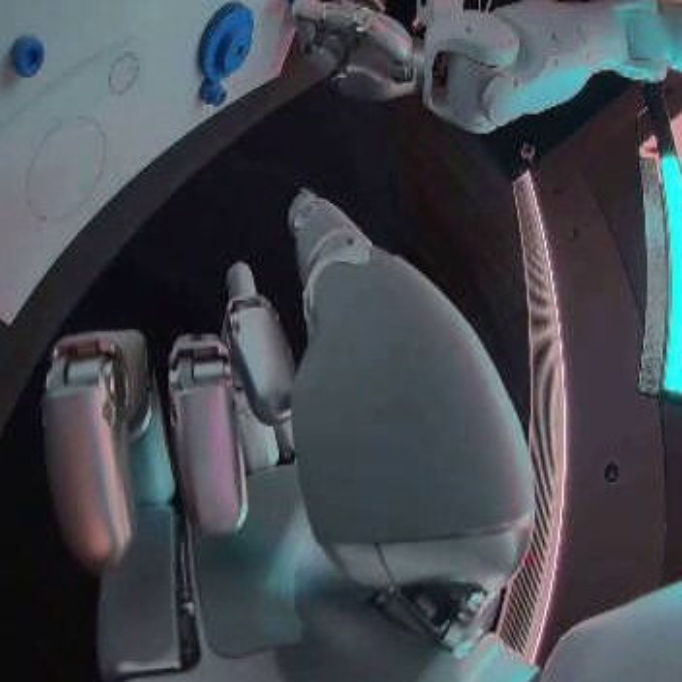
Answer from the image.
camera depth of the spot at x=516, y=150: 1.95 m
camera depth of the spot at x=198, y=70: 0.15 m
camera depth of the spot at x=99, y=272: 0.19 m
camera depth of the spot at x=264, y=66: 0.24 m
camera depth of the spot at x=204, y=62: 0.14 m
